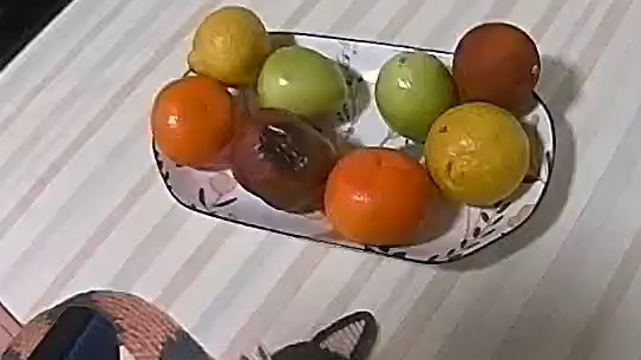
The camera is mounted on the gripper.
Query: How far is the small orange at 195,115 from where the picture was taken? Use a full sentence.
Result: The distance from the camera to the small orange at 195,115 is 0.473 meters.
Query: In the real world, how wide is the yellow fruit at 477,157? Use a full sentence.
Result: To grasp the yellow fruit at 477,157, the gripper must open about 0.062 meters.
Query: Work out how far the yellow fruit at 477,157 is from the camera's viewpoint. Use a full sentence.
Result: From the look of it, the yellow fruit at 477,157 is 0.415 meters from the camera.
